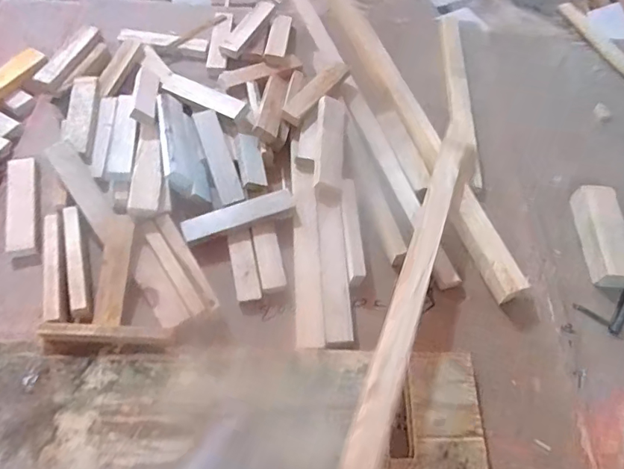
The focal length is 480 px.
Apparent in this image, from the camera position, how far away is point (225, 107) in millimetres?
731

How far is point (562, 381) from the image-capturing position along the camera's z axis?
61.8cm

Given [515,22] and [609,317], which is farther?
[515,22]

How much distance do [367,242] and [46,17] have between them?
74.3cm

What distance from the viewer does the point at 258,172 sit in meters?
0.710

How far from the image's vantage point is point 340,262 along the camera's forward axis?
66.0cm

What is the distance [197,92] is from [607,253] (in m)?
0.650

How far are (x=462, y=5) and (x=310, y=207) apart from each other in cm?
174.5

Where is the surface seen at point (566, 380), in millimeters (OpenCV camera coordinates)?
(329, 188, 621)

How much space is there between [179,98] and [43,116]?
22.0 cm

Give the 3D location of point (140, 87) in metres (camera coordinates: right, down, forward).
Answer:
(-0.263, -0.227, 0.740)

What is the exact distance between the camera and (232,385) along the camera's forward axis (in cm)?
57.3

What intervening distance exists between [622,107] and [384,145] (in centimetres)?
48.1

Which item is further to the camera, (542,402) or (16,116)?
(16,116)

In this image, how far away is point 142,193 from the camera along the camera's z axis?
0.661 metres

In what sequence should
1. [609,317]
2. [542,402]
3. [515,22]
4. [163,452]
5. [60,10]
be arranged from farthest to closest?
1. [515,22]
2. [60,10]
3. [609,317]
4. [542,402]
5. [163,452]

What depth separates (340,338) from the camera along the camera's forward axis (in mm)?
607

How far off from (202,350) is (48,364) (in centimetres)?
17.8

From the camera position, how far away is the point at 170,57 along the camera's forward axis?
0.882m

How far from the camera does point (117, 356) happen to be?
580mm

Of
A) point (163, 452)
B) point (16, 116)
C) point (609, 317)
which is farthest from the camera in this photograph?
point (16, 116)

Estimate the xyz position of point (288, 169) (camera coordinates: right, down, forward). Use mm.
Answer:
(-37, -101, 755)

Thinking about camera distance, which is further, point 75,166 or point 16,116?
point 16,116
